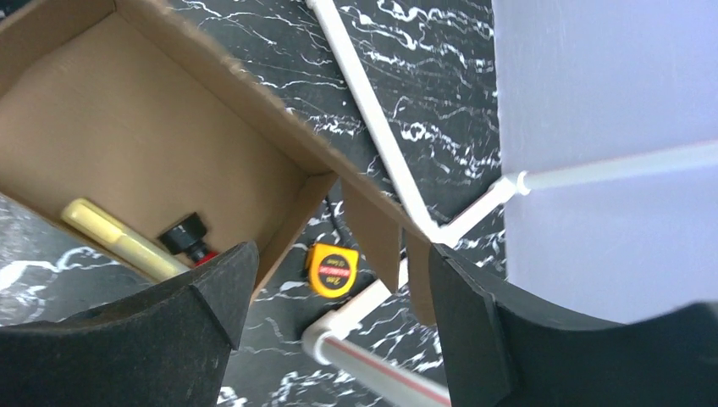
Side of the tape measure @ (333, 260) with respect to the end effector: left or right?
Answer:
left
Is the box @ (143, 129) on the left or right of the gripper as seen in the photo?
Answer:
left
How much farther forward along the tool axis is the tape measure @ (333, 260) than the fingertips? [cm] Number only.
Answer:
13.6
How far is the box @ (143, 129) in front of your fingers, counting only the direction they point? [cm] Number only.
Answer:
19.5
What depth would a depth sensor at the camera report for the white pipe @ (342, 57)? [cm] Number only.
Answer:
43.4
